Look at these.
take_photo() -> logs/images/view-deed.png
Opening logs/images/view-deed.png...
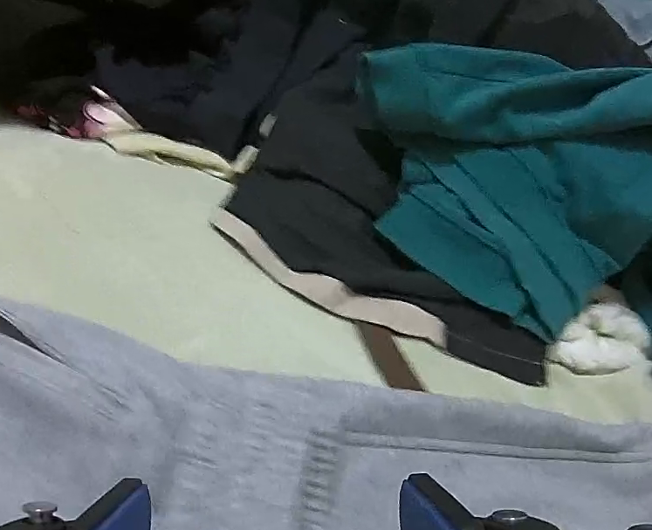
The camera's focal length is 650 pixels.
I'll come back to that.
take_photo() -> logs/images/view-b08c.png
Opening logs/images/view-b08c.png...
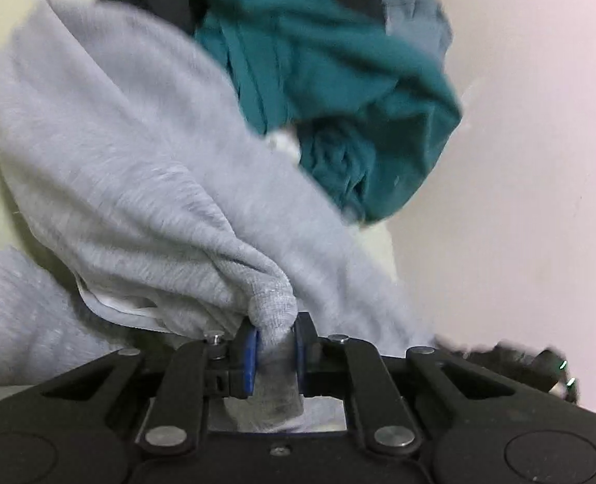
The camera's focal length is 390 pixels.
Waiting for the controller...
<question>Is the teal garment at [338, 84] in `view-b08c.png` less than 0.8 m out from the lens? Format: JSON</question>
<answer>{"result": true}</answer>
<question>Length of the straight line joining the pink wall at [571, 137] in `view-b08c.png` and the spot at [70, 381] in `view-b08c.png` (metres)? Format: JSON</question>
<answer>{"result_m": 0.971}</answer>
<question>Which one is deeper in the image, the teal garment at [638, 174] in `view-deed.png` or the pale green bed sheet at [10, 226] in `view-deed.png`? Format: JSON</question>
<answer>{"result": "teal garment"}</answer>
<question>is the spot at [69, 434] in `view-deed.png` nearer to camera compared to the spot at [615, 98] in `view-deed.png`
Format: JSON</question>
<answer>{"result": true}</answer>
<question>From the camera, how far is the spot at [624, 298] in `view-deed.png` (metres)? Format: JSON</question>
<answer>{"result_m": 0.550}</answer>
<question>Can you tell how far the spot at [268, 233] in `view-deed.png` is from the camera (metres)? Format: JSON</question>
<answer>{"result_m": 0.464}</answer>
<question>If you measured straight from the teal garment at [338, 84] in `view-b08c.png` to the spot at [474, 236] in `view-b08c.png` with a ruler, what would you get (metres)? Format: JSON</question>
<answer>{"result_m": 0.521}</answer>
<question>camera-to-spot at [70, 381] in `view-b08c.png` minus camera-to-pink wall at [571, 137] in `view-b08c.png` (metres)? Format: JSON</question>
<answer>{"result_m": -0.632}</answer>
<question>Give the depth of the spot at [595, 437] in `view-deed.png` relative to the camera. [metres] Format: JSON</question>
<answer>{"result_m": 0.357}</answer>
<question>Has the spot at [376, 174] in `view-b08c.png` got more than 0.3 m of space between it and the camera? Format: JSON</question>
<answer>{"result": true}</answer>
